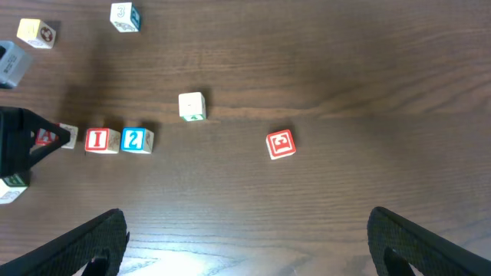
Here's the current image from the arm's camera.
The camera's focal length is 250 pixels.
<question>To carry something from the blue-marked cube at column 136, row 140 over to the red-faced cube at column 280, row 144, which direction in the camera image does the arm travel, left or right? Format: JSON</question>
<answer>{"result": "right"}</answer>
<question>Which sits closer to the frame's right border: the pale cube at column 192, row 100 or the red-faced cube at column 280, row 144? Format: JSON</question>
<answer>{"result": "the red-faced cube"}</answer>
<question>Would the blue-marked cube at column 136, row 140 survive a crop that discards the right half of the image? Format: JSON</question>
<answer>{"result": "yes"}</answer>
